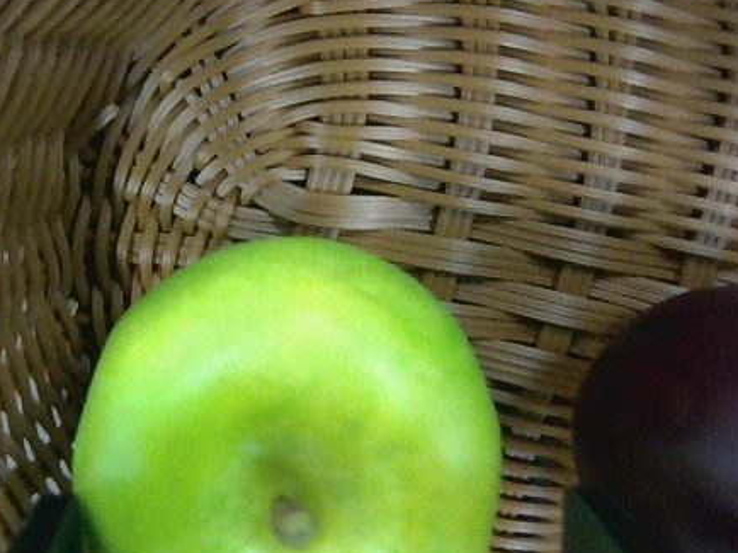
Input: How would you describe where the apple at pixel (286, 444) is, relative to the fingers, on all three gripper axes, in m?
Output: 0.007 m to the left, 0.023 m up and 0.024 m back, gripper frame.
